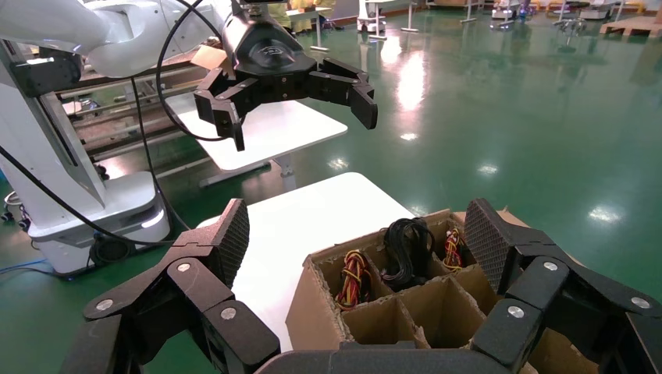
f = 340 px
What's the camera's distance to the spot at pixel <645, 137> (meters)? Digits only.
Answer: 2.50
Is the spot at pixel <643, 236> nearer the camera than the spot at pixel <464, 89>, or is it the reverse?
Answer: spot at pixel <643, 236>
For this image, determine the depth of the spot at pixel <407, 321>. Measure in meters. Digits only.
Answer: 0.42
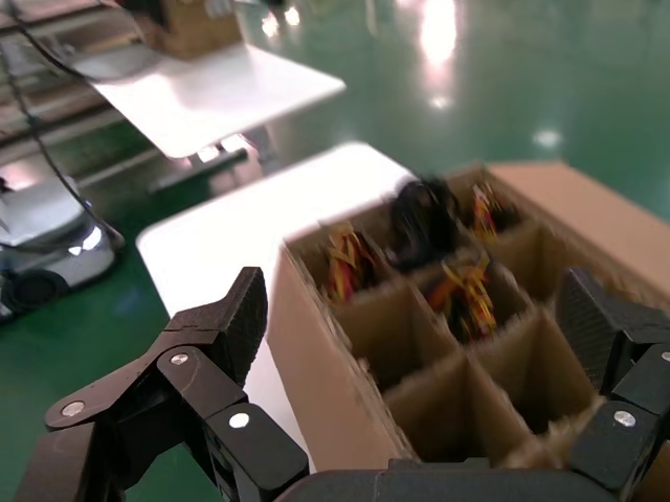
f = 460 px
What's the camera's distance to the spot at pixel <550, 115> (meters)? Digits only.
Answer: 2.28
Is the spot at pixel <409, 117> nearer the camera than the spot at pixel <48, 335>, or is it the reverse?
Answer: spot at pixel <48, 335>
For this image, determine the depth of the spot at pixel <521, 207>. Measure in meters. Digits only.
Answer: 0.47
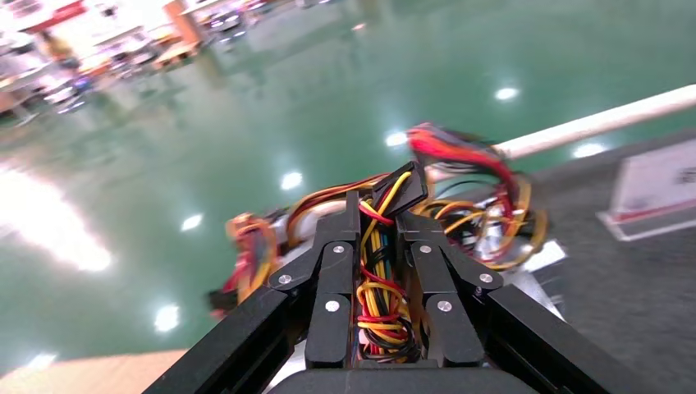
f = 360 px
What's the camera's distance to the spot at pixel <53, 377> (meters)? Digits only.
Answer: 0.50
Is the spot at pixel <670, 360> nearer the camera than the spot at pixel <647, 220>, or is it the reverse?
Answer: spot at pixel <670, 360>
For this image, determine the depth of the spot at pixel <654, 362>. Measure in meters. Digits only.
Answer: 0.33
